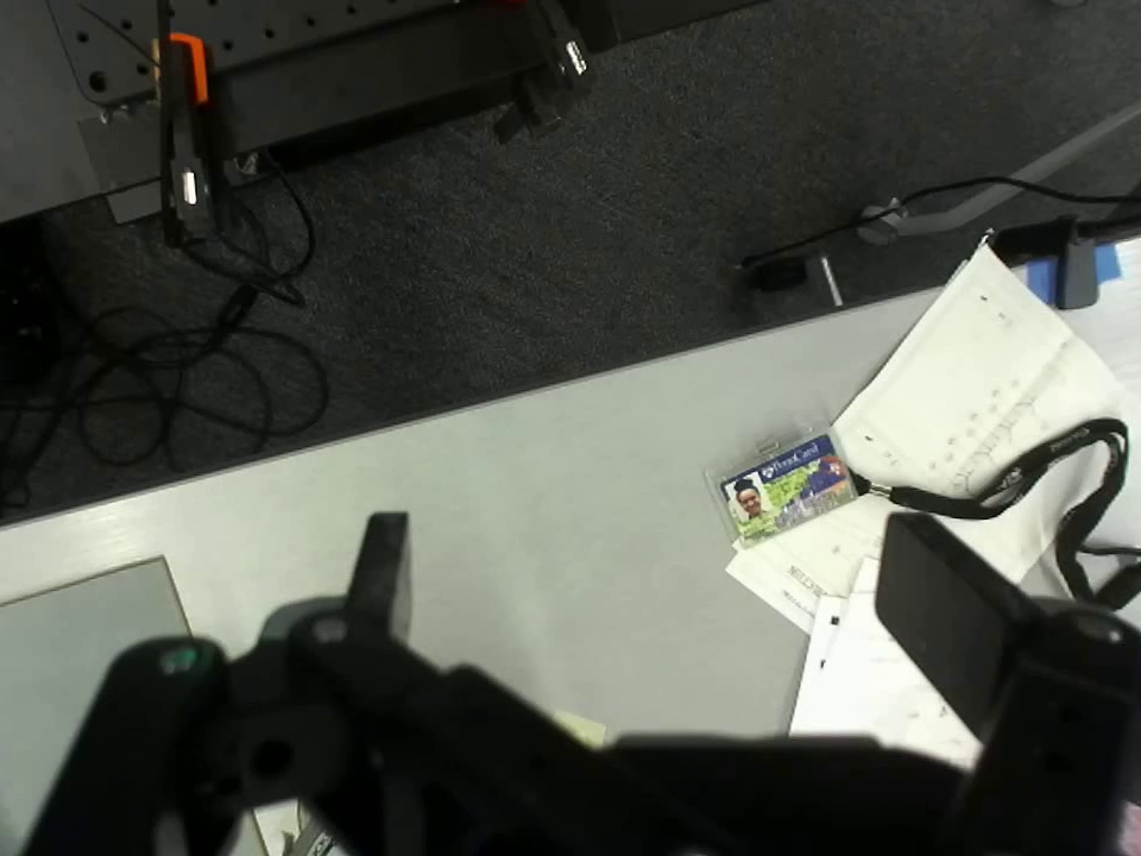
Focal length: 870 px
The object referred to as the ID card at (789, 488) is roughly 3.5 inches long.
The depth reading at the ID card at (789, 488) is 24.8 inches.
